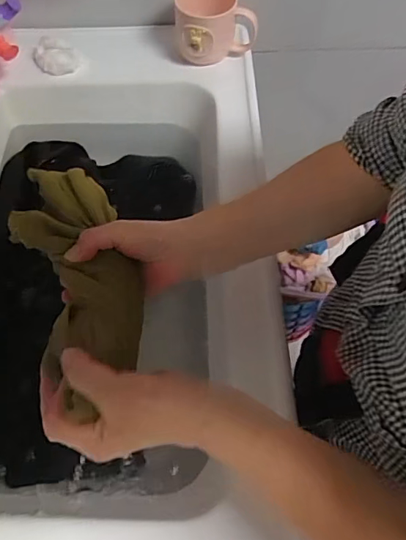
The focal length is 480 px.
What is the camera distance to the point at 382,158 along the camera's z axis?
1.292ft

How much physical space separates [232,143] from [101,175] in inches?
7.62

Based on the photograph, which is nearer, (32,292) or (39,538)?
(39,538)

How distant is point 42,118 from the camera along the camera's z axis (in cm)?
69.3

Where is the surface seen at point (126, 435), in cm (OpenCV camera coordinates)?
(-5.5, 11.2, 34.5)

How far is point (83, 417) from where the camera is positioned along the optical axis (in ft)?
1.11

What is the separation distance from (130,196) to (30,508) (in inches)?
14.61

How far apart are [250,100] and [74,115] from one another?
26.3 cm

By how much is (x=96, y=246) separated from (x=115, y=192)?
0.24 meters

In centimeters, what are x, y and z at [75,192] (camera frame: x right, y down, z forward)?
(-11.9, -7.3, 43.2)

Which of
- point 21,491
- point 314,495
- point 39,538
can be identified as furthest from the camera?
point 21,491

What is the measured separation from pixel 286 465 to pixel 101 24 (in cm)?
67.2

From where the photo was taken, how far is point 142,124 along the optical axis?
0.71 meters

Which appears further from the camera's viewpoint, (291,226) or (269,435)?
(291,226)

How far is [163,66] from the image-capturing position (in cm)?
67.5

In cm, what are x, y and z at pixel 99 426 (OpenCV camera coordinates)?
(-7.3, 10.5, 34.2)

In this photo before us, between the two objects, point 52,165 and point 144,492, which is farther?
point 52,165

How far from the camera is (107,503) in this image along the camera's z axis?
0.47 meters

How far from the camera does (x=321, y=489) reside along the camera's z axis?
32.9 centimetres

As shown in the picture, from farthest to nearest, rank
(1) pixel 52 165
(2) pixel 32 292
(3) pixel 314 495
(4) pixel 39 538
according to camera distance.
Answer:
(1) pixel 52 165
(2) pixel 32 292
(4) pixel 39 538
(3) pixel 314 495

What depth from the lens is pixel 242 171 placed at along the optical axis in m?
0.69

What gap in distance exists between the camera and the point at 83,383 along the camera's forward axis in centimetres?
34.0

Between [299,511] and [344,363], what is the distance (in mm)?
113
